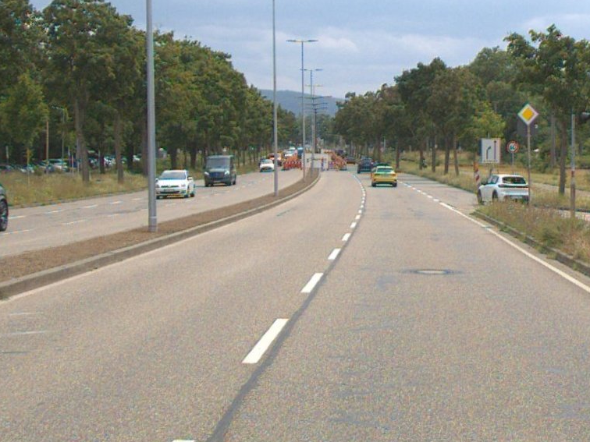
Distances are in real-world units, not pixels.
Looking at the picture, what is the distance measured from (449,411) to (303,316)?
217 inches

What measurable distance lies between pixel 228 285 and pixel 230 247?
8131 mm

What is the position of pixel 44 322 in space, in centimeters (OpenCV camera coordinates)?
(-248, 96, 1296)

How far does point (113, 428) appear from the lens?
7.68 m

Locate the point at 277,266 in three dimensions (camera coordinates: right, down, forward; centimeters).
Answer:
(-27, 68, 2000)

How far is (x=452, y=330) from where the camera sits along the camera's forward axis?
12160 mm

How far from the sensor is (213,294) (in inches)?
620

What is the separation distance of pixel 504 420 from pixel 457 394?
0.95m

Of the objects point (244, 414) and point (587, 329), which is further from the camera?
point (587, 329)

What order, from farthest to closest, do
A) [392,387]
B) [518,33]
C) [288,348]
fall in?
[518,33], [288,348], [392,387]

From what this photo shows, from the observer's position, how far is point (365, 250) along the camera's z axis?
2428cm

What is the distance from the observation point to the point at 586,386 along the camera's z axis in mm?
9012

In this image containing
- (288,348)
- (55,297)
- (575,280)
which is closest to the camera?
(288,348)

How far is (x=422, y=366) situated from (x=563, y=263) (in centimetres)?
1188

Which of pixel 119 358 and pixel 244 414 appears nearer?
pixel 244 414

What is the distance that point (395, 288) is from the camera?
54.6ft

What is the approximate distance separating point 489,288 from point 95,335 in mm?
6455

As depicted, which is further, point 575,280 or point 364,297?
point 575,280

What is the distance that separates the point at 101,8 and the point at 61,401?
74645 millimetres

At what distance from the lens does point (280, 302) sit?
48.6 ft

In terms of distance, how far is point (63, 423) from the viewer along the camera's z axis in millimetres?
7848

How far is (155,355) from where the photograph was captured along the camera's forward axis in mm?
10711

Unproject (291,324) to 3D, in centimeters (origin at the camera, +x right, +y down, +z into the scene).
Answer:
(-3, 100, 1281)
